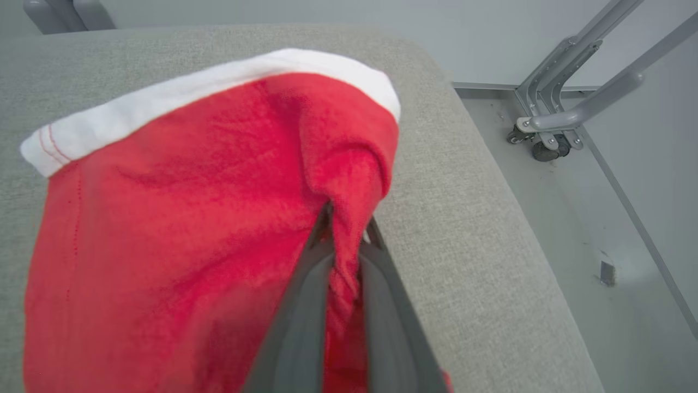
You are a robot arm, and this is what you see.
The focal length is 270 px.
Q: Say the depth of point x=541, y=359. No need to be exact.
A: Approximately 0.15 metres.
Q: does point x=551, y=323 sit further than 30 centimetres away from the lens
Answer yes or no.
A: No.
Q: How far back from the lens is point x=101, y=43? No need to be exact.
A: 0.19 metres, roughly.
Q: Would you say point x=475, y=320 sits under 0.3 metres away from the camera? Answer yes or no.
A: Yes.
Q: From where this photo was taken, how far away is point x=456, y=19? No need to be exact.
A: 0.51 metres from the camera.
